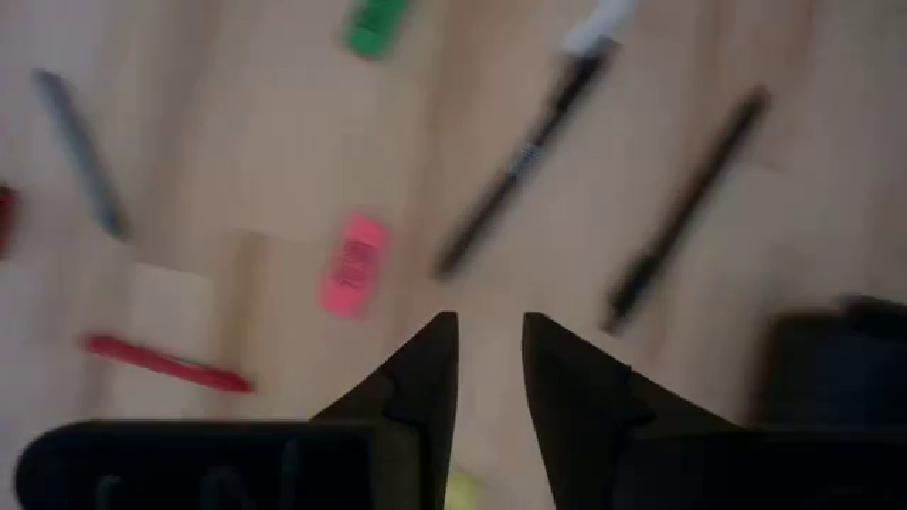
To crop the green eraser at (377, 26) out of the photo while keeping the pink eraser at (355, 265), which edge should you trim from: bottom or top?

Top.

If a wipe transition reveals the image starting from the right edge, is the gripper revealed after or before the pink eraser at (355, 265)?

Before.

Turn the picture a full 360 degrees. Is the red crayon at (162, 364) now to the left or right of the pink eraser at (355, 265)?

Left.

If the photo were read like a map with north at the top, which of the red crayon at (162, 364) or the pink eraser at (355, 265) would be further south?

The red crayon.

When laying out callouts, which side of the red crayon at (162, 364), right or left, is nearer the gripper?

Right.

